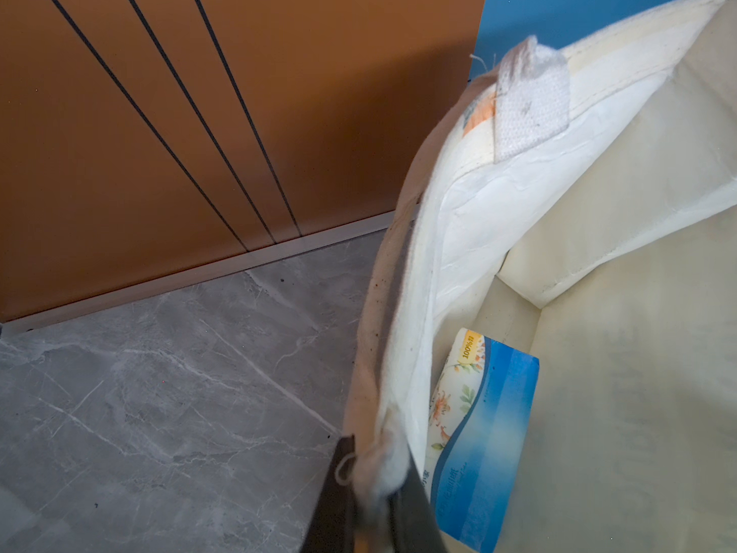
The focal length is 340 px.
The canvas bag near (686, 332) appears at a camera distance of 23.4 cm.
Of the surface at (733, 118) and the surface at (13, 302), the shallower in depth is the surface at (733, 118).
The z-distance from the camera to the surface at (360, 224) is 44.5 cm.
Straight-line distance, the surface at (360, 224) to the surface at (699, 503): 37.9 cm.
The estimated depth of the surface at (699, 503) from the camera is 22.4 cm.
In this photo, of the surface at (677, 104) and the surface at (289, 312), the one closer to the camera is the surface at (677, 104).
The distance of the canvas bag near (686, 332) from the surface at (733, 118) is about 15.3 cm.
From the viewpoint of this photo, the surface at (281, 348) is 38.7 cm away.
